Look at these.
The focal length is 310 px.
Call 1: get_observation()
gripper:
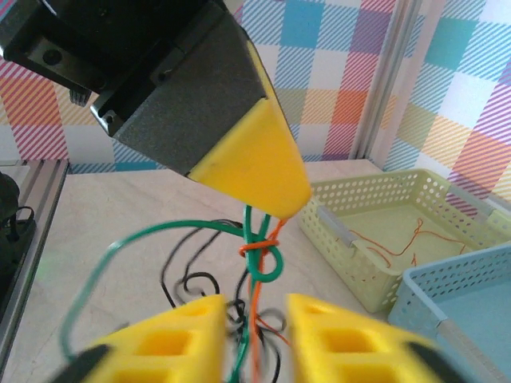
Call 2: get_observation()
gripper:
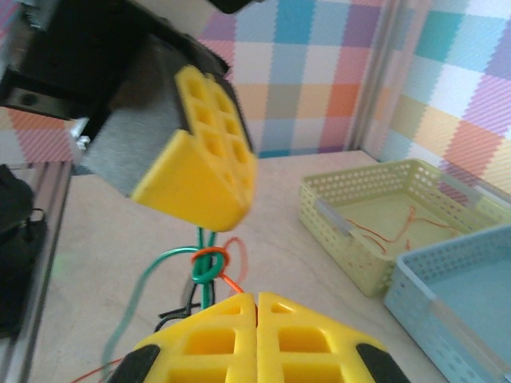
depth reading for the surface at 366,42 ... 75.3 cm.
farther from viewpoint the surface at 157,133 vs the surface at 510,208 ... The surface at 510,208.
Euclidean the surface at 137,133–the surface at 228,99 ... 4.7 cm.
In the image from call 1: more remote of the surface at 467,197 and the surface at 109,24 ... The surface at 467,197.
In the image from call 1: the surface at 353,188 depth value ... 55.4 cm.
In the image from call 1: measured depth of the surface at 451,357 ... 29.7 cm.
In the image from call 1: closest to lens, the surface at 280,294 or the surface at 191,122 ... The surface at 191,122.
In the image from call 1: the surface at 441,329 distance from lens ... 30.1 cm.
